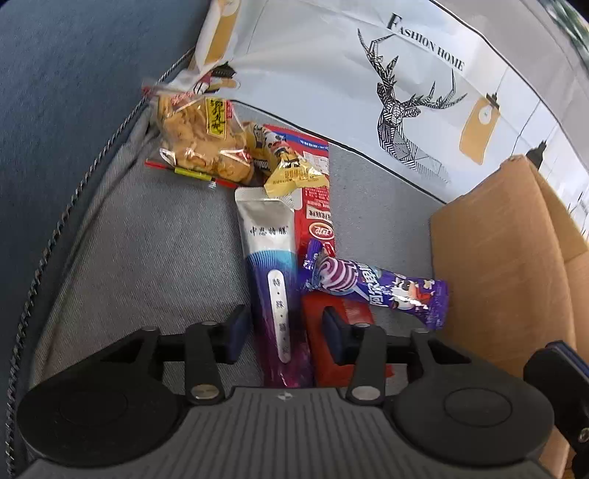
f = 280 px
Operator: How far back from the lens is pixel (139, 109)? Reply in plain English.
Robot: Pixel (139, 109) has a depth from the camera of 175 mm.
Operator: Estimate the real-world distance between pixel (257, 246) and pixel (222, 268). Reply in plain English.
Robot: From pixel (257, 246) to pixel (222, 268) it is 29 mm.
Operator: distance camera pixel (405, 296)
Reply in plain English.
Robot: In camera coordinates, pixel (405, 296) has a depth of 177 mm.
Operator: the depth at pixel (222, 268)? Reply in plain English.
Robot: As far as I can tell, pixel (222, 268) is 175 mm from the camera.
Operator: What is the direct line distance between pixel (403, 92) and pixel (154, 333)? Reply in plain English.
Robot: The estimated distance from pixel (154, 333) to pixel (403, 92) is 390 mm.
